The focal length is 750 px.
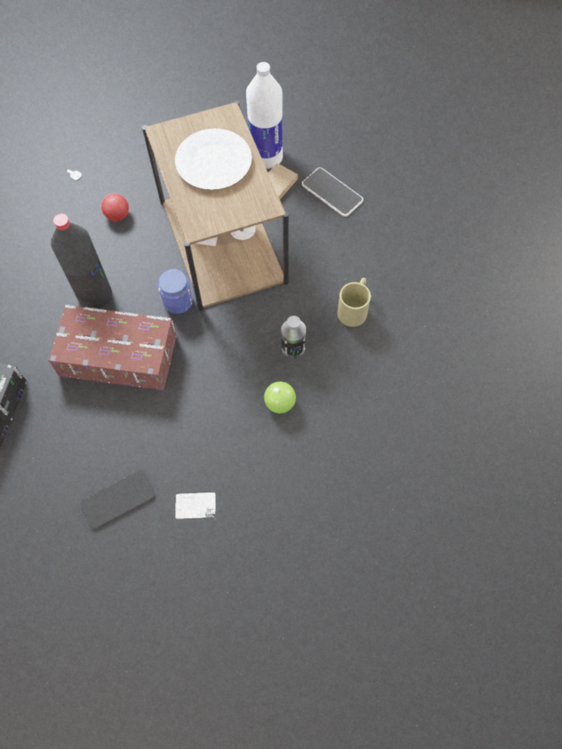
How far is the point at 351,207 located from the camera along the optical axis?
1.979 metres

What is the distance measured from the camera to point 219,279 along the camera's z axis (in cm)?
188.8

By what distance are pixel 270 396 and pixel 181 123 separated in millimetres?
671

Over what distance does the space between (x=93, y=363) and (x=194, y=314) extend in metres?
0.289

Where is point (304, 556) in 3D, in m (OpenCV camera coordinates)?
(0.051, 0.393, 1.607)

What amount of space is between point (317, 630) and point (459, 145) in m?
1.349

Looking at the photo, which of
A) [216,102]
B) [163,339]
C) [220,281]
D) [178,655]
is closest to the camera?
[178,655]

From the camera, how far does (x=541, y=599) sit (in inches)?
61.70

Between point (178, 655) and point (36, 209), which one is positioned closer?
point (178, 655)

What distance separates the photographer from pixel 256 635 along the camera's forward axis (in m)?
1.541

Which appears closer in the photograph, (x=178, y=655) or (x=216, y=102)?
(x=178, y=655)

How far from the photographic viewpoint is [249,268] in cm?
190.1

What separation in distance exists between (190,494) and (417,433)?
1.757ft

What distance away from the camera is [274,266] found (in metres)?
1.902

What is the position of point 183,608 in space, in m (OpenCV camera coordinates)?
(-0.205, 0.491, 1.564)

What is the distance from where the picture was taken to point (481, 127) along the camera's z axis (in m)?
2.100

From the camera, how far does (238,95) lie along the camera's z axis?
2.156 metres
